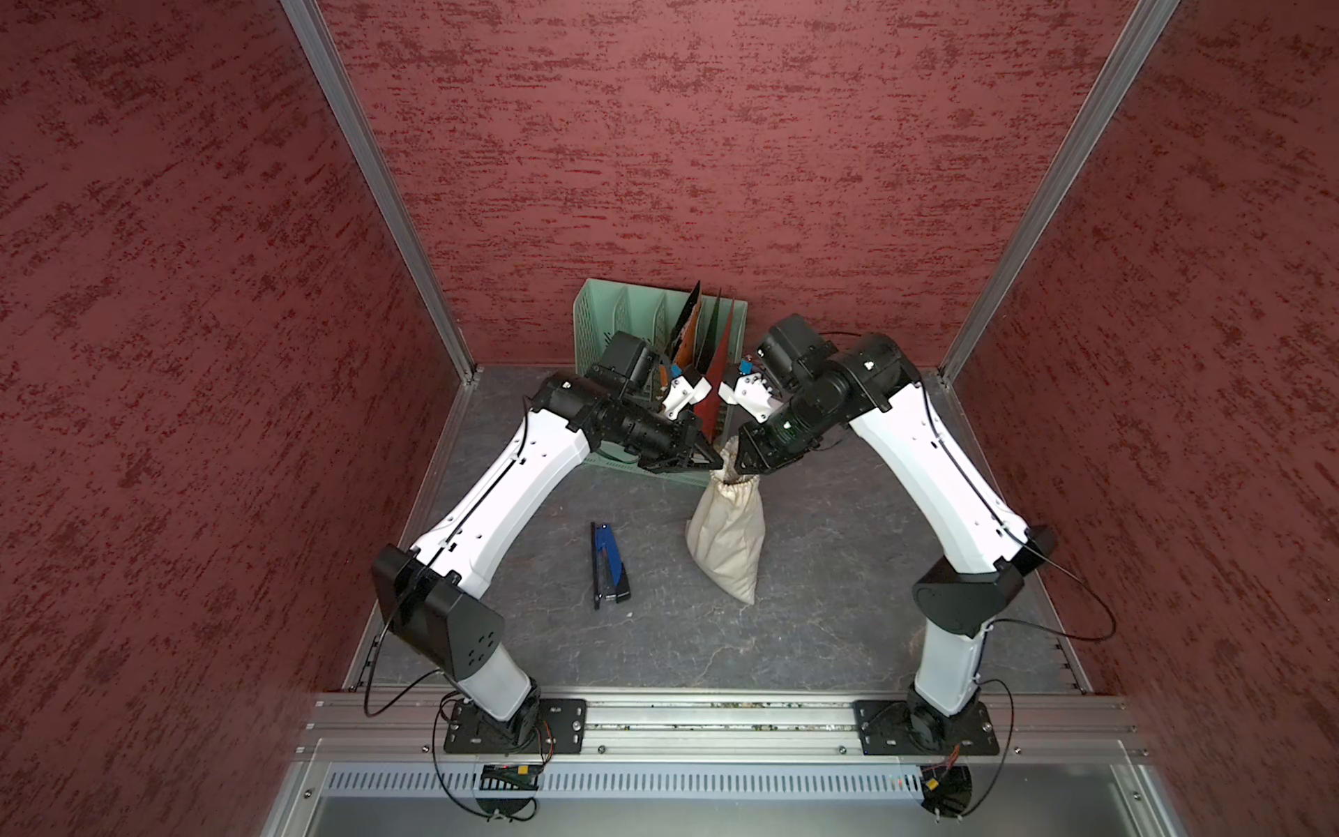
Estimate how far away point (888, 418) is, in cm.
46.5
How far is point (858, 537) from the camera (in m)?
0.960
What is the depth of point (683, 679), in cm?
80.3
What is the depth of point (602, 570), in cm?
89.3
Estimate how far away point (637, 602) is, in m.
0.877
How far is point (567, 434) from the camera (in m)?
0.503
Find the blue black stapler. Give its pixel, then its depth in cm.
(610, 582), 87.2 cm
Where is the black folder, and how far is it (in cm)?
(676, 337), 85.1 cm
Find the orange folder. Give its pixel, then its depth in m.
(688, 335), 0.862 m
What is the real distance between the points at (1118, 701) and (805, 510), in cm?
55.5
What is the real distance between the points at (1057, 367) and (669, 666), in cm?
86.3
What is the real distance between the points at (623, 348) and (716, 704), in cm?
58.0
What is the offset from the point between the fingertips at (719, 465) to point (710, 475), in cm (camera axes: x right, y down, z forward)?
-1.3, 1.1, -1.8
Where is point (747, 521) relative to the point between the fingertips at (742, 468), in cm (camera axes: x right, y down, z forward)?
1.4, 8.6, 5.7
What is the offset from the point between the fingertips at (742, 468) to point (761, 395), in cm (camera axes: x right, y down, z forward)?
1.7, -9.9, -6.3
